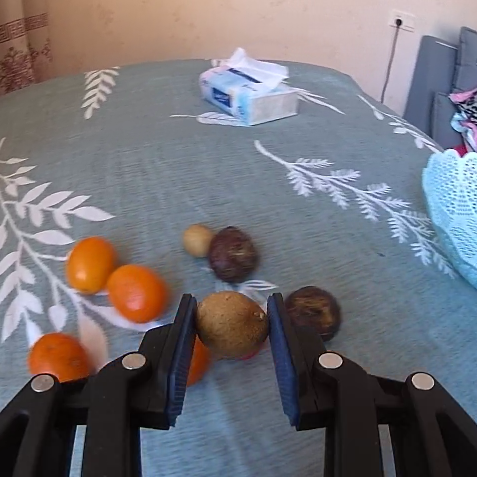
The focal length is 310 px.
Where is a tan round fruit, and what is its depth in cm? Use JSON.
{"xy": [230, 323], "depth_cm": 10.7}
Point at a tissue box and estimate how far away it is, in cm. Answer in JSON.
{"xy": [228, 88], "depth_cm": 39.6}
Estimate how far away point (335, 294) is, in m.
0.221
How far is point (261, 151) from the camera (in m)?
0.354
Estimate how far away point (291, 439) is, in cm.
14.2
